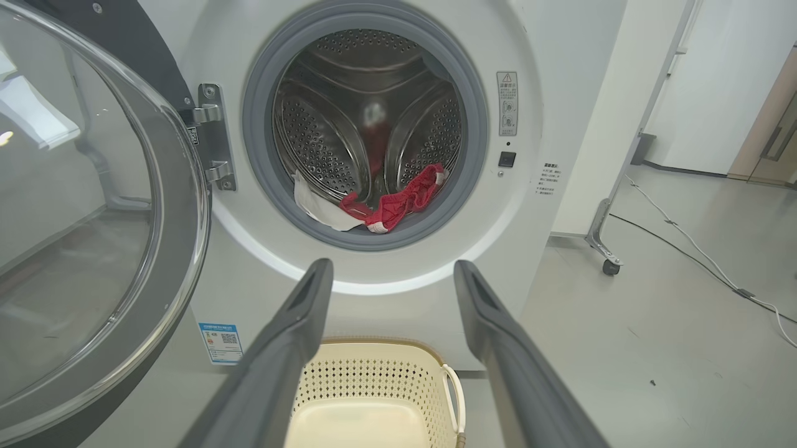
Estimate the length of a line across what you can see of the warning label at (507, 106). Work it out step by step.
Real size ≈ 7.4 cm
Edges: (507, 71), (507, 135)
Apparent size = 135 - 71 = 64 px
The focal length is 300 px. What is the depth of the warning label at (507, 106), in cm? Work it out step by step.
Depth = focal length × real size / apparent size = 300 × 7.4 / 64 = 34.7 cm
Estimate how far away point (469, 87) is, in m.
0.365
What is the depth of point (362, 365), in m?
0.511
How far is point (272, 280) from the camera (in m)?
0.460
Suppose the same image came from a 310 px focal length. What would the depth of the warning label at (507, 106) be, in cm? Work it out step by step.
Depth = focal length × real size / apparent size = 310 × 7.4 / 64 = 35.8 cm
